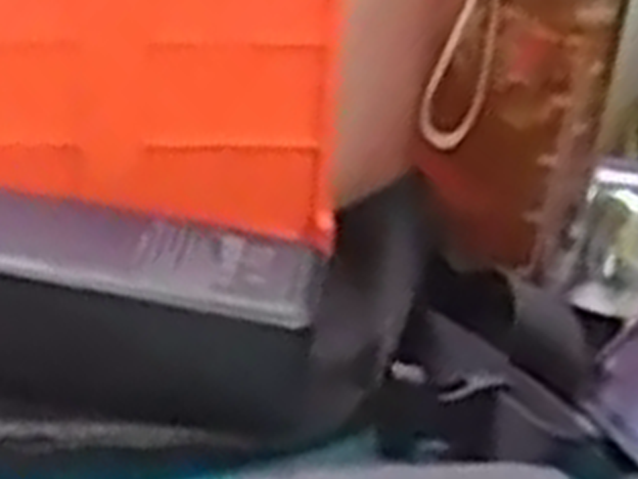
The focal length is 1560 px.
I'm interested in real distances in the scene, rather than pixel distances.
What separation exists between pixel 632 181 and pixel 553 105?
4.0cm

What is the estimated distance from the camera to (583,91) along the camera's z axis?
1.974 ft

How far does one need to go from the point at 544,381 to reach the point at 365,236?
103mm

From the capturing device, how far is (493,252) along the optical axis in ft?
2.001

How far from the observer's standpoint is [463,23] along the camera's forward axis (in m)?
0.574

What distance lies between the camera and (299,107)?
1.958ft

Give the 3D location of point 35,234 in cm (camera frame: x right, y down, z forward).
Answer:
(-9.4, -0.2, 51.1)

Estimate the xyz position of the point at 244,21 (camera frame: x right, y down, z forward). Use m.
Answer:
(-0.027, -0.080, 0.569)

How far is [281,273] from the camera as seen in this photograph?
0.520 metres

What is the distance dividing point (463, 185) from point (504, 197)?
0.017 meters

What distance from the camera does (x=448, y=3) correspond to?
58.7 cm

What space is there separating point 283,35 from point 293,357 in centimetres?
13.8

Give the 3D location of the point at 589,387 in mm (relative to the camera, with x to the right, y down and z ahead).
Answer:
(92, 50, 541)

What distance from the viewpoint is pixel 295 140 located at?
605mm

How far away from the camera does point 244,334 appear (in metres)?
0.503

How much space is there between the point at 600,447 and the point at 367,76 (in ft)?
0.621

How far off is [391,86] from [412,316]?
10.8cm

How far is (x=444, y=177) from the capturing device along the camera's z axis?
613 mm
